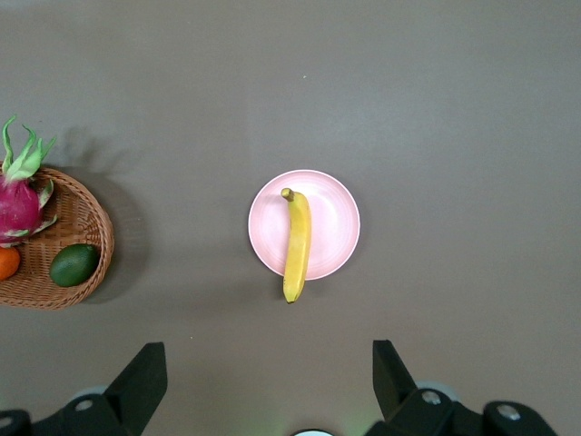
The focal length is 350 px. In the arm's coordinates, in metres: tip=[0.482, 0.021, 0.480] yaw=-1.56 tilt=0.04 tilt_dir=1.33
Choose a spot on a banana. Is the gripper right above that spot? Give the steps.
Banana: pixel (300, 238)
Going straight down, the gripper lands at: (294, 228)
Gap right in the image ≈ 0.010 m
Gap up in the image ≈ -0.016 m
Image right, in the arm's axes = (cos(yaw), sin(yaw)) = (cos(-1.56), sin(-1.56)) = (0.011, -1.000)
Image up, in the arm's axes = (-sin(yaw), cos(yaw)) = (1.000, 0.011)
Move = gap right · image right + gap up · image up = 0.010 · (0.011, -1.000) + (-0.016) · (1.000, 0.011) = (-0.016, -0.010) m
Goal = tip + move = (0.482, 0.021) + (-0.016, -0.010) = (0.466, 0.011) m
Length of the move = √((-0.016)² + (-0.010)²) = 0.019 m
Lined up (within 0.02 m)? 0.019 < 0.02, so yes
